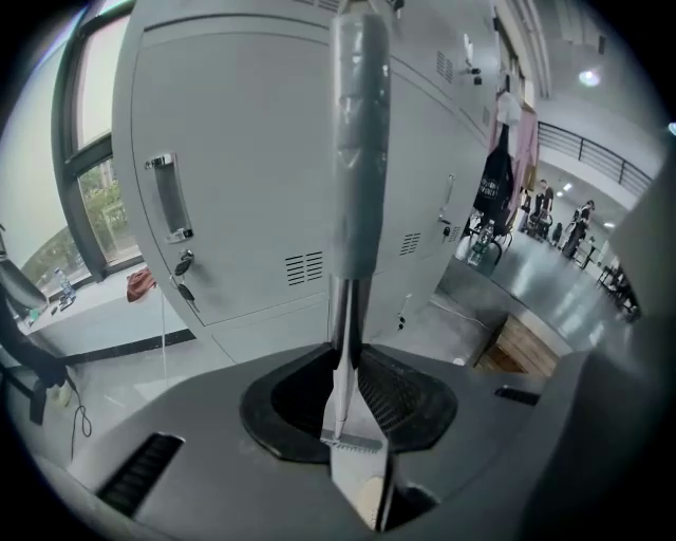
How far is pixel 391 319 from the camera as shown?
2.071 ft

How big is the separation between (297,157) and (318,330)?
14.83 inches

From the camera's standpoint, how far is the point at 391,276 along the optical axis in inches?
17.19

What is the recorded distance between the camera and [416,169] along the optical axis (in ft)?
0.89

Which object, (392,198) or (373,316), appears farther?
(373,316)

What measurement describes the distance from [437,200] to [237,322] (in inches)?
21.05

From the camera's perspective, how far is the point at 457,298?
1004 mm

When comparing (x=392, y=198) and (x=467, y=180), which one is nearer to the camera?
(x=392, y=198)

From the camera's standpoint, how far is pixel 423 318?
899mm

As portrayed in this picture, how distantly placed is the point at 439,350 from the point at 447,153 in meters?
0.89

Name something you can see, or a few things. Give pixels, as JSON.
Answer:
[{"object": "broom", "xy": [357, 157]}]

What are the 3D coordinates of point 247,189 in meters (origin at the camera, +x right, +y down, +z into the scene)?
(-0.111, -0.095, 0.163)

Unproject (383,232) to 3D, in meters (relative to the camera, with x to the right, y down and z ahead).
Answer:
(0.090, -0.077, 0.325)

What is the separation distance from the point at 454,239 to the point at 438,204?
0.866 feet

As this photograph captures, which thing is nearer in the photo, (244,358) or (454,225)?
(244,358)

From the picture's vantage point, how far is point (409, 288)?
0.56 meters

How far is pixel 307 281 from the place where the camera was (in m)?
0.29

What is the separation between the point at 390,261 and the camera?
39.4 cm
